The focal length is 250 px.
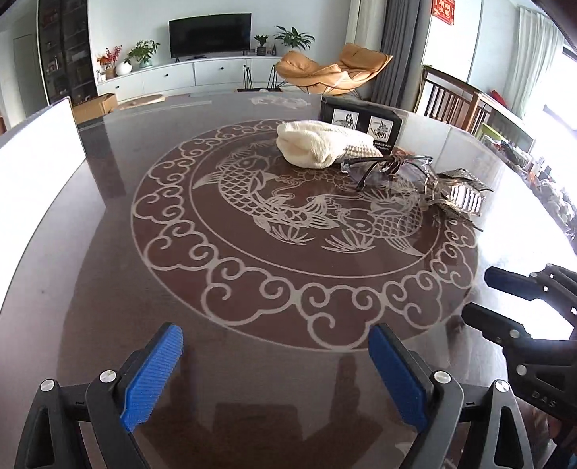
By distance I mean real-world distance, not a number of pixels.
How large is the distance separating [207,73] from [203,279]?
2775 mm

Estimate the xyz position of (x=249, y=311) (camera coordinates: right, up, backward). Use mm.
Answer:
(-22, -44, -134)

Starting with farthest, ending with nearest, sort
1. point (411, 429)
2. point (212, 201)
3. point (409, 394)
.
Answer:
point (212, 201), point (411, 429), point (409, 394)

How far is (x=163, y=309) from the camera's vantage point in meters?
0.128

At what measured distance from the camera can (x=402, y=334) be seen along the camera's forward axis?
5.21 inches

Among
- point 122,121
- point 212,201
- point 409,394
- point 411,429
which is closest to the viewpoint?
point 409,394

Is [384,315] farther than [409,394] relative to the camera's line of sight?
Yes

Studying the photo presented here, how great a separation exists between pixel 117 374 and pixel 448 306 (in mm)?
203

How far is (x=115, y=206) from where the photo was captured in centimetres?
18.6

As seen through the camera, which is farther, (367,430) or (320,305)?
(320,305)

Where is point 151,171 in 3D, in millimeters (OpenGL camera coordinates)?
(-143, 70, -226)

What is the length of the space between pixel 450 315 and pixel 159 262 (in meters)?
0.213

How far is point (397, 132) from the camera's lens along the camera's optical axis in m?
0.275

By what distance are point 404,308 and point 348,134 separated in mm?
179

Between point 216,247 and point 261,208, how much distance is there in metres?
0.052

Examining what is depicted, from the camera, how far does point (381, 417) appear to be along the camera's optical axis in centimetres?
9.7

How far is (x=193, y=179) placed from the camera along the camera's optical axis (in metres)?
0.219

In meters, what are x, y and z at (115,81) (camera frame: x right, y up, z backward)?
(-1.904, 1.823, -1.852)

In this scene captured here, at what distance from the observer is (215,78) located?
218.2 centimetres

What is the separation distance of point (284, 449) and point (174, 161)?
27.2 centimetres

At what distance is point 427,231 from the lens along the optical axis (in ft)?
0.673

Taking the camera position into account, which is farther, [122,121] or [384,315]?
[122,121]

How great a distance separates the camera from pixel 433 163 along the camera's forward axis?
0.323m
